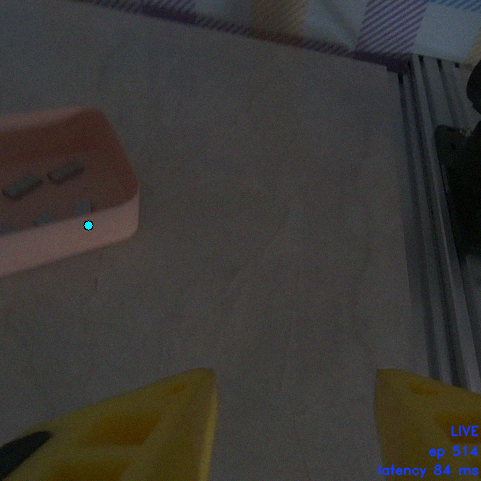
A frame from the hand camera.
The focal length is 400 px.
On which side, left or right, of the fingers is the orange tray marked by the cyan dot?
left

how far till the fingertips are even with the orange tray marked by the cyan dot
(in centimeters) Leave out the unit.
18.2

